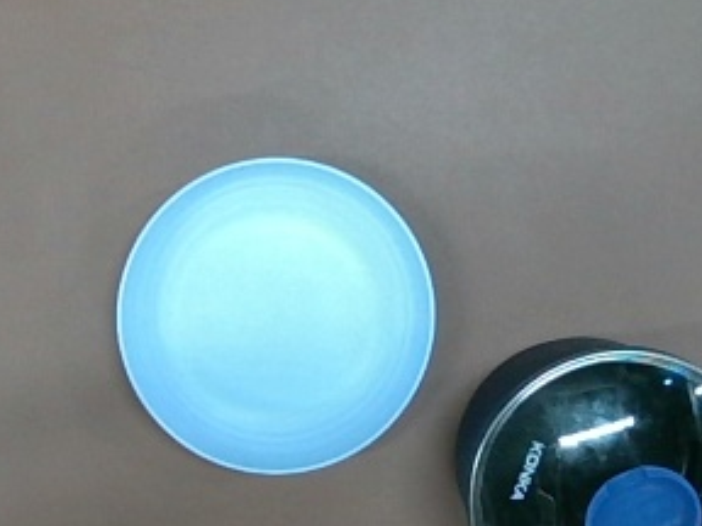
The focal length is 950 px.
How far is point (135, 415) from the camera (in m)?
0.63
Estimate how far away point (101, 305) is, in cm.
61.6
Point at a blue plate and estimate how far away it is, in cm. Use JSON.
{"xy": [276, 315], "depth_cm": 61.2}
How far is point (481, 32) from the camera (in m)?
0.58
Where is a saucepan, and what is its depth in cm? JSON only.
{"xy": [617, 490], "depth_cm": 49.2}
